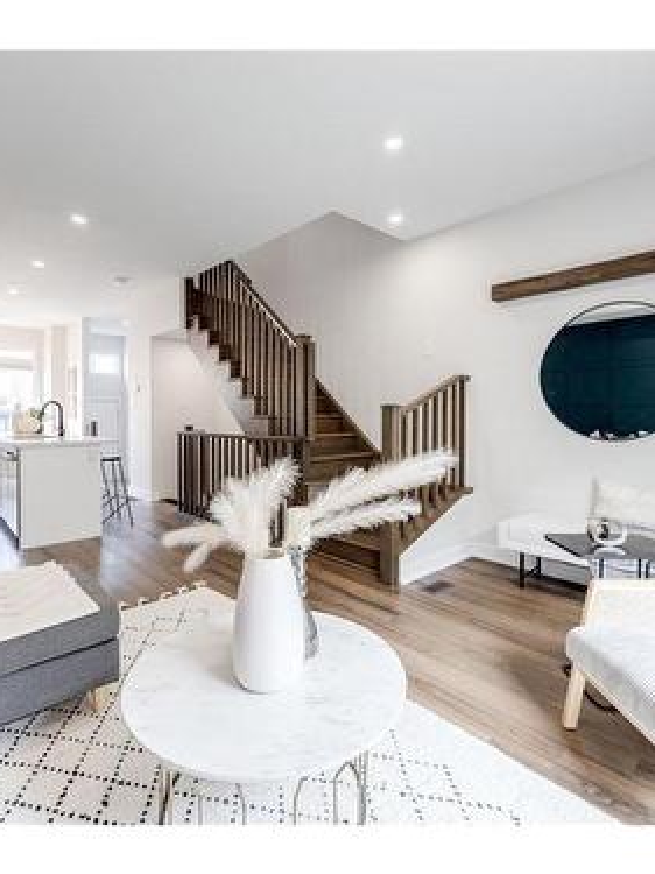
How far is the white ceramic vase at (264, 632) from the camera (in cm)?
117.4
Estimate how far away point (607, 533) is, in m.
2.43
